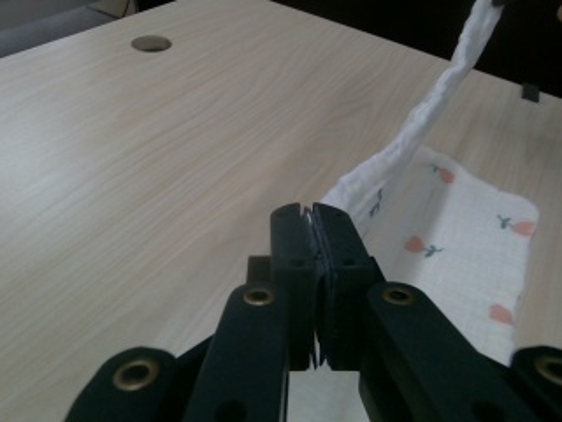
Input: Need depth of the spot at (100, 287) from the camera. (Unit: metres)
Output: 0.24 m.
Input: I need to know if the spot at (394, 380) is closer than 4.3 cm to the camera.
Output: Nope.
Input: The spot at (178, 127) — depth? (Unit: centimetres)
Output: 36 cm.
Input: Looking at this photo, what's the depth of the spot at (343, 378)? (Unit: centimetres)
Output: 22 cm.
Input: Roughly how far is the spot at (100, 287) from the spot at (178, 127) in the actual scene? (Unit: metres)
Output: 0.18 m.
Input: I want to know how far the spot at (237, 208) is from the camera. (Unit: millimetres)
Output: 299 mm.
